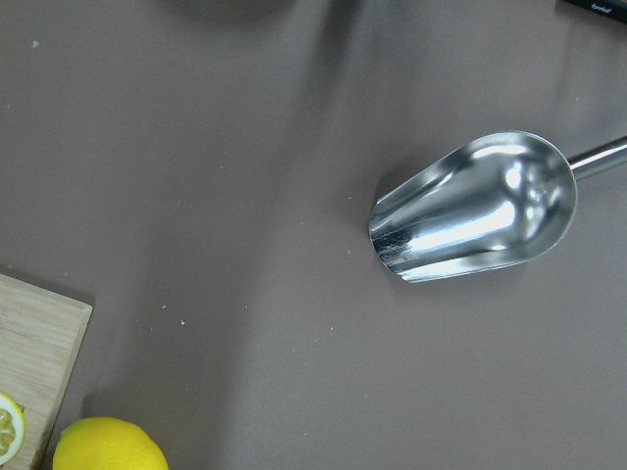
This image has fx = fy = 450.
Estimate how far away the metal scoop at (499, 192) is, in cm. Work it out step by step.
True span ~ 9.8 cm
Edge pixels: (485, 136), (517, 262)
Span in pixels = sqrt((517 - 485)**2 + (262 - 136)**2) = 130 px
Depth = focal length * true span / span in pixels = 450 * 9.8 / 130 = 33.9 cm
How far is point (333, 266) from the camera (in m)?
0.360
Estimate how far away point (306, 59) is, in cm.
35.9
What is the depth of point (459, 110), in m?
0.362
